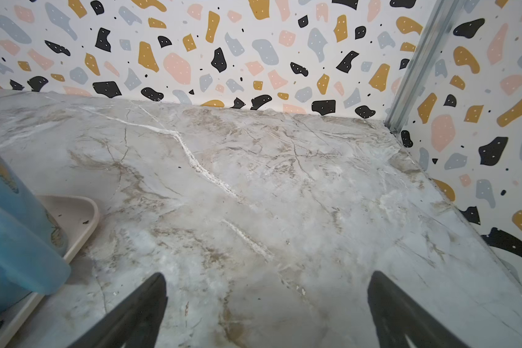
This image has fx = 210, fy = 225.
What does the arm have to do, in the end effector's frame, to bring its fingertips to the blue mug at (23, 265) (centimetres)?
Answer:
It's 14.8 centimetres left, 2.1 centimetres down and 2.7 centimetres forward in the gripper's frame.
